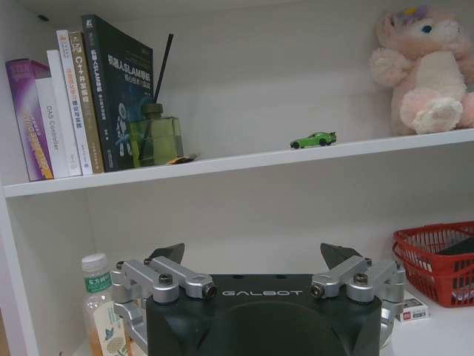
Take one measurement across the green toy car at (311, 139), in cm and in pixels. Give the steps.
Actual span ≈ 8.2 cm
Edge pixels: (290, 142), (336, 137)
Span in the image = √((336 − 290)² + (142 − 137)²) = 46 px
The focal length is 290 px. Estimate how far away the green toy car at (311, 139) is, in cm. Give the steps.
Depth = focal length × actual span / span in the image = 290 × 8.2 / 46 = 51.7 cm
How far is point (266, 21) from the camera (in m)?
0.65
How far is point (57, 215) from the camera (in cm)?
57.1
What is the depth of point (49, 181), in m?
0.45
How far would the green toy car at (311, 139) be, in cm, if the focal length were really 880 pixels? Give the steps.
Depth = focal length × actual span / span in the image = 880 × 8.2 / 46 = 156.9 cm
